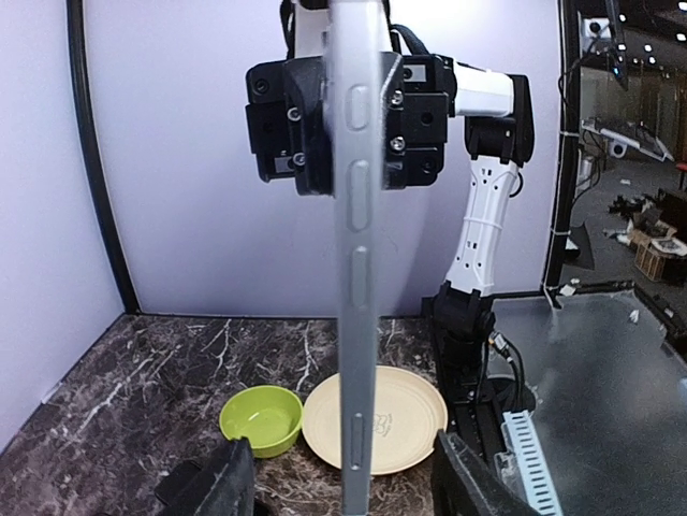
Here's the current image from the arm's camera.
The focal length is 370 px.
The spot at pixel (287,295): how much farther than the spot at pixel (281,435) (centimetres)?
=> 35.0
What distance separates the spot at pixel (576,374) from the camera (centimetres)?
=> 50.5
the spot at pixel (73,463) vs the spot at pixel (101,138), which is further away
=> spot at pixel (101,138)
